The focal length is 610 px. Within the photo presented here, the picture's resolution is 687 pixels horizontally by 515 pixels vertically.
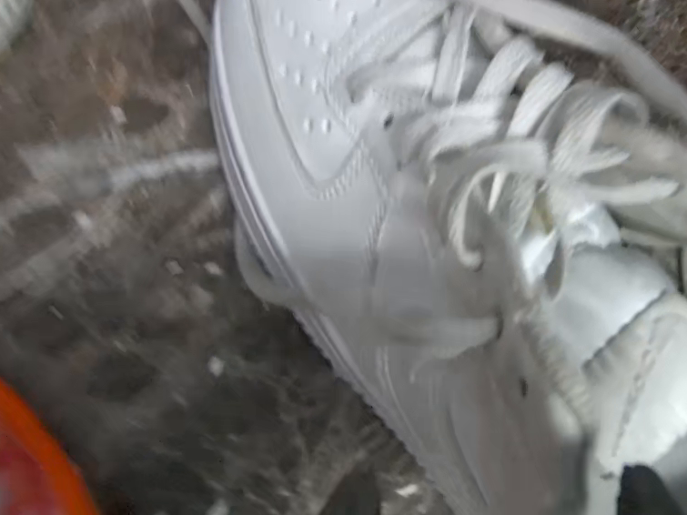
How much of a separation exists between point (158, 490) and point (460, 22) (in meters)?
0.16

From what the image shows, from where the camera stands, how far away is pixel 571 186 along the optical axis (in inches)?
5.05

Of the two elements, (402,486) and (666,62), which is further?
(666,62)

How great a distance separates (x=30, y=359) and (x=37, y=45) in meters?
0.10

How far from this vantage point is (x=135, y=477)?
0.21 metres

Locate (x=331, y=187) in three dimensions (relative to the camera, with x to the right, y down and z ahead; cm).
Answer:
(-0.2, -1.9, 18.0)

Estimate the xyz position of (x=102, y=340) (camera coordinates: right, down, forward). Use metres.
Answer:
(-0.071, 0.022, 0.222)

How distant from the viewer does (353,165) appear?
0.583ft

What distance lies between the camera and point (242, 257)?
0.728 feet

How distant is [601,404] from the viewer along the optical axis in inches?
4.83

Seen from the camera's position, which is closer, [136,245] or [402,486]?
[402,486]

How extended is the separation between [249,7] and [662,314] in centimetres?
14.8

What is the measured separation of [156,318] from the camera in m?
0.22

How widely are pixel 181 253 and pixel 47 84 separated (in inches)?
3.06

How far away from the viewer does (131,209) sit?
9.09 inches

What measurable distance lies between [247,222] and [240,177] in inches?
0.52

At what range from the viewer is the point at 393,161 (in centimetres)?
17.2

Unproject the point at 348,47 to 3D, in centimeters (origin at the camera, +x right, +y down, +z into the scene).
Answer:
(0.2, -5.9, 18.2)

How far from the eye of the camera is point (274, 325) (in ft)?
0.72

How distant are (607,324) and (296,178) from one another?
0.319 ft
